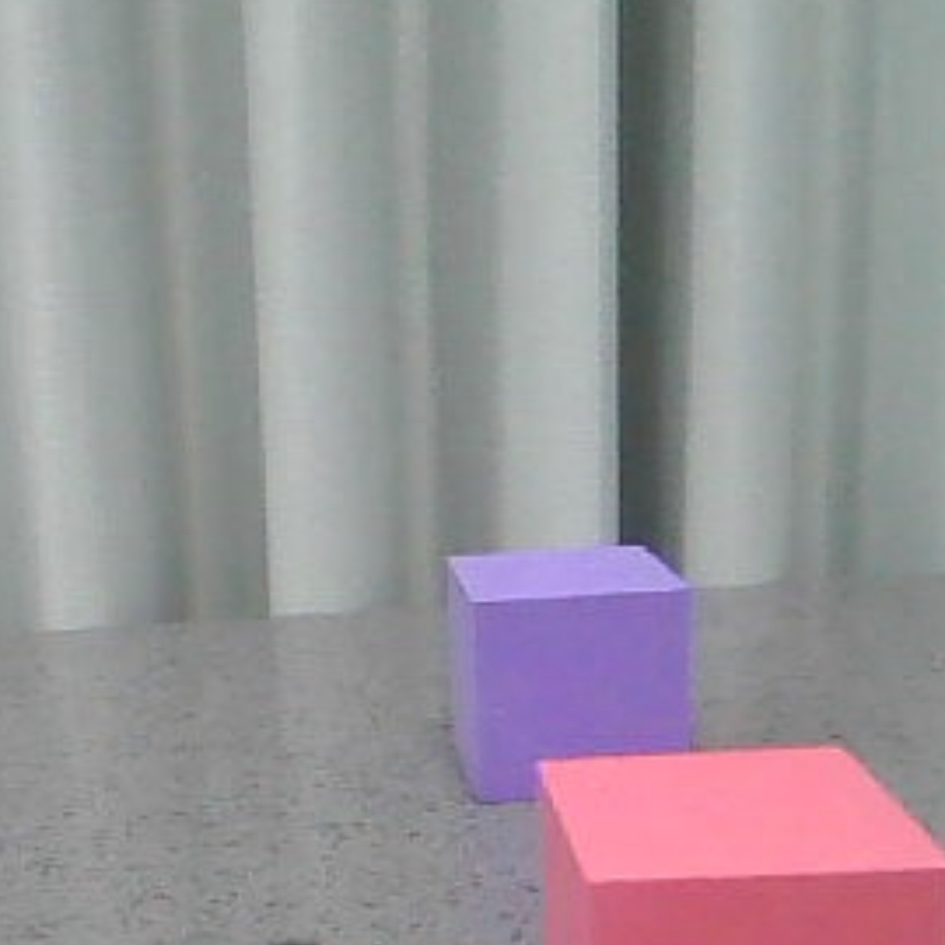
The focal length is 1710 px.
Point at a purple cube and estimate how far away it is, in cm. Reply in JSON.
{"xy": [575, 638], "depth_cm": 47.8}
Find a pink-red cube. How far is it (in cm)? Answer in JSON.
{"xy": [754, 915], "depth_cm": 28.1}
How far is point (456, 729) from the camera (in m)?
0.526
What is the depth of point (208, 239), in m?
0.699
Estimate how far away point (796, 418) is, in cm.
71.4
